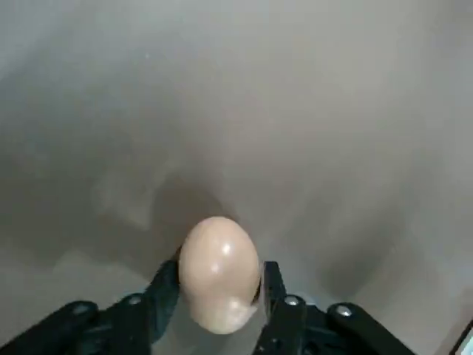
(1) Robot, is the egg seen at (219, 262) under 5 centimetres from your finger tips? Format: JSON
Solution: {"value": true}
